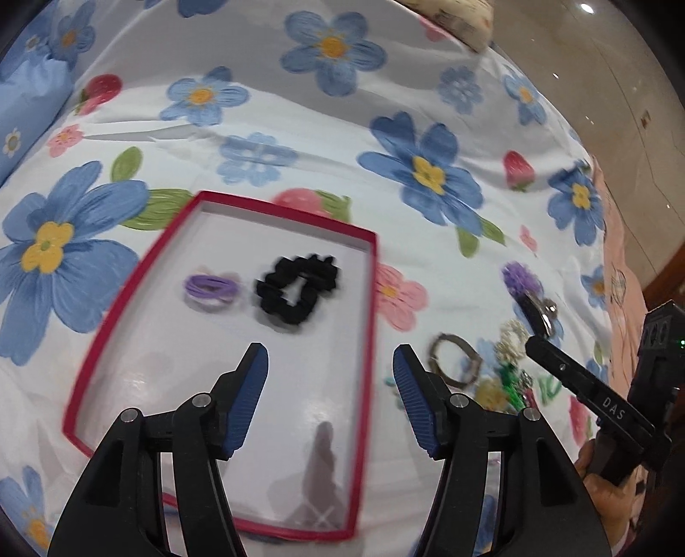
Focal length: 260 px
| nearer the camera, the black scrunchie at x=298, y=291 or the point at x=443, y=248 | The black scrunchie at x=298, y=291 |
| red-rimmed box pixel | x=368, y=300 |
